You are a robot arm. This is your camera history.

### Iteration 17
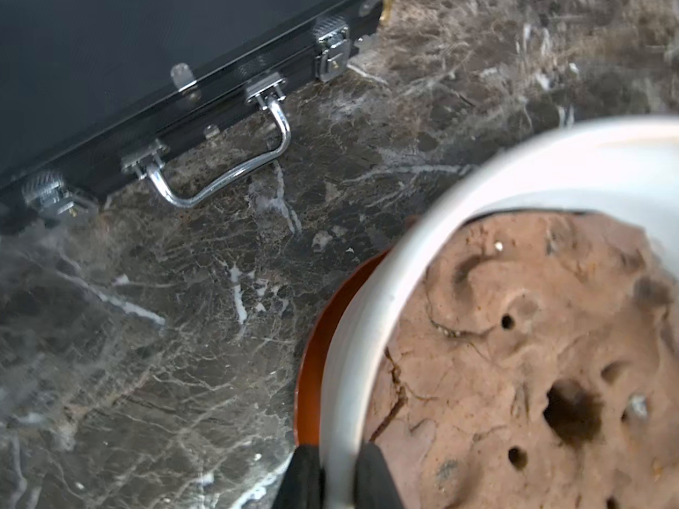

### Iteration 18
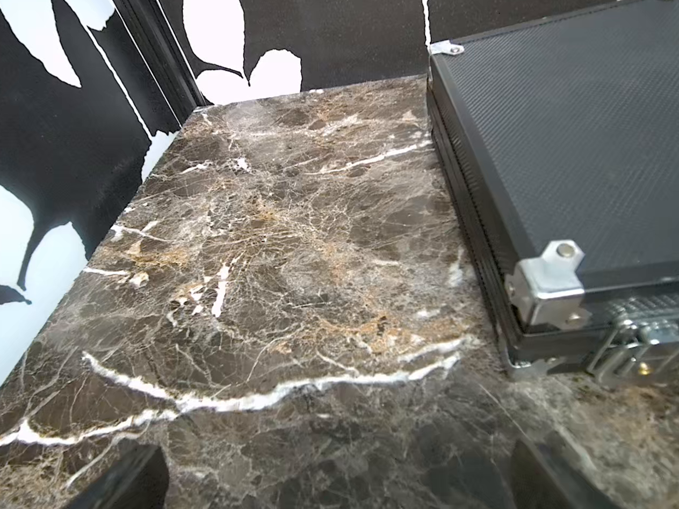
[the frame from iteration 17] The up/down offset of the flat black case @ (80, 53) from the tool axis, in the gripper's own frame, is 0.091 meters up.
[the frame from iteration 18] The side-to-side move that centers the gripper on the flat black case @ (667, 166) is 0.131 meters to the right.
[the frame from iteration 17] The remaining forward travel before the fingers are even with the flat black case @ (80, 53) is 0.182 meters.
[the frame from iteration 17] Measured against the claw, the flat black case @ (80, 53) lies left.
